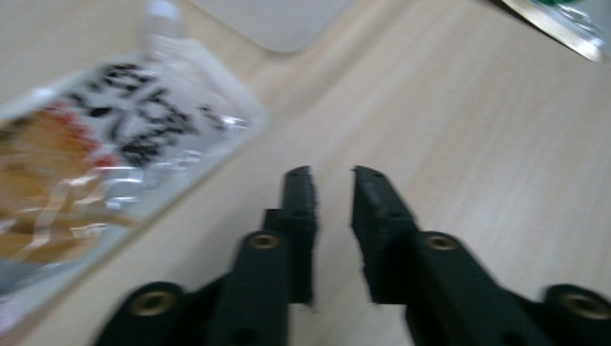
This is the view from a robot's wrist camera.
I'm checking: the orange packet near x=100, y=166 further than 10 centimeters from the camera? Yes.
I want to know how far the point at x=242, y=88 is from the camera. Measure in centimetres. Reply in plain English. I'd say 17.3 centimeters.
Please tell me the depth of the point at x=95, y=75 as seen from the camera. Measure in centimetres. Reply in plain English. Its depth is about 15.2 centimeters.
What's the camera's distance to the point at x=539, y=140 in centimetres? Reply in plain English. Its depth is about 17.6 centimeters.
